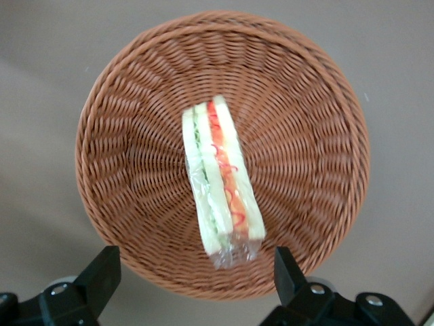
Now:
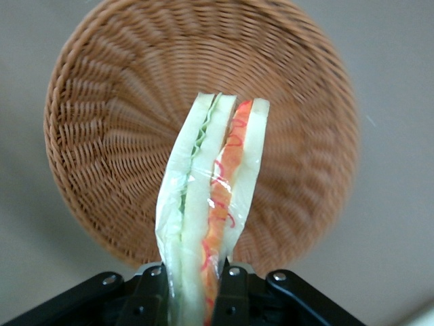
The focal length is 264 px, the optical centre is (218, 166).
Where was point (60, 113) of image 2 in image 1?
[91, 173]
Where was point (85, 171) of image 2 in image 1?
[124, 219]
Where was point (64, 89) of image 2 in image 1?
[90, 151]
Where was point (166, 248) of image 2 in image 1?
moved
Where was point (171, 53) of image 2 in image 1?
[173, 91]
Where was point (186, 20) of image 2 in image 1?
[180, 60]
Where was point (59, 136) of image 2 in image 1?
[94, 194]
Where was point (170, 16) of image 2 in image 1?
[165, 61]
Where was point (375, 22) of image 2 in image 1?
[339, 14]
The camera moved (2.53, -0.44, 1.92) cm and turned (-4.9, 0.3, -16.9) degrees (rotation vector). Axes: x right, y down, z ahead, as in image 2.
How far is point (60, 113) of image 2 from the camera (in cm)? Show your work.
Match in image 1: (91, 173)
Lens distortion: small
Corrected for the turn = (91, 173) rotated by (4.9, -0.3, 16.9) degrees = (95, 113)
Shift in x = 95 - 60 = 35 px
Pixels from centre = 95 - 218 = -123 px
Depth = (focal length · move right - pixels from centre · move ahead) / shift = (264 · 2.53 - (-123) · 1.92) / 35 = (667.92 - (-236.16)) / 35 = 904.08 / 35 = 25.8 cm
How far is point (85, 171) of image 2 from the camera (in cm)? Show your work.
Match in image 1: (124, 219)
Lens distortion: small
Corrected for the turn = (124, 219) rotated by (4.9, -0.3, 16.9) degrees = (115, 167)
Shift in x = 115 - 85 = 30 px
Pixels from centre = 115 - 218 = -103 px
Depth = (focal length · move right - pixels from centre · move ahead) / shift = (264 · 2.53 - (-103) · 1.92) / 30 = (667.92 - (-197.76)) / 30 = 865.68 / 30 = 28.9 cm
